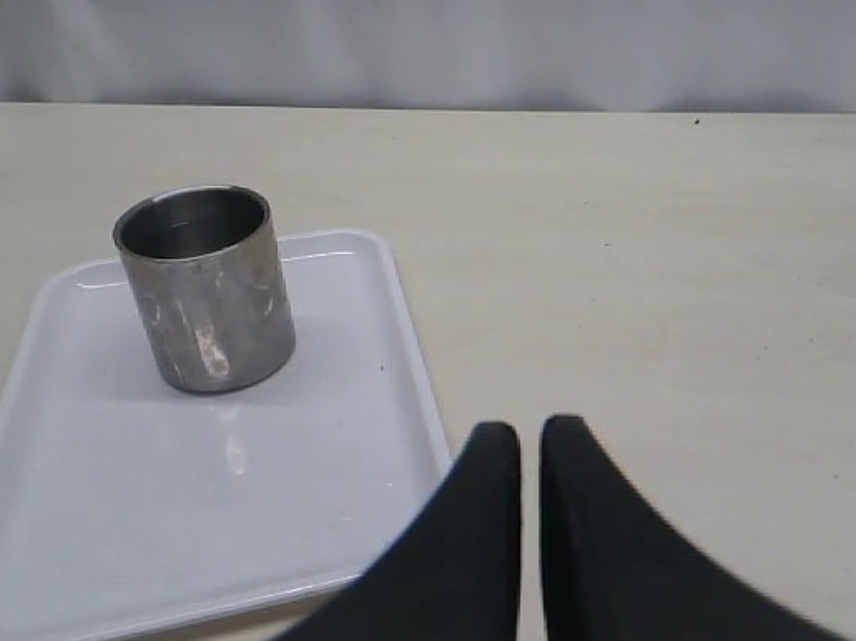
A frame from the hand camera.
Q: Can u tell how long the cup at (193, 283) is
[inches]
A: 4 in.
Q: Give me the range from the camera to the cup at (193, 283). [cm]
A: 38 cm.
